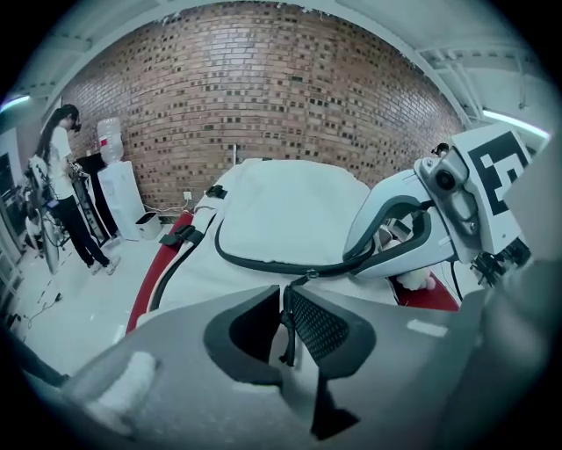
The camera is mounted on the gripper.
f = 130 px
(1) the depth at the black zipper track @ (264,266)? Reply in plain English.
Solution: In this image, the depth of the black zipper track @ (264,266) is roughly 15.3 centimetres.
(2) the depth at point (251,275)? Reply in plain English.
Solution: In this image, the depth of point (251,275) is roughly 15.4 centimetres.
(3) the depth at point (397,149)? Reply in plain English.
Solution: In this image, the depth of point (397,149) is roughly 123.5 centimetres.
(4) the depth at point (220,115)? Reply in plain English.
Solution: In this image, the depth of point (220,115) is roughly 91.7 centimetres.
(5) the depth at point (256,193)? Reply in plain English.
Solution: In this image, the depth of point (256,193) is roughly 24.3 centimetres.
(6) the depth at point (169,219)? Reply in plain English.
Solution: In this image, the depth of point (169,219) is roughly 133.9 centimetres.
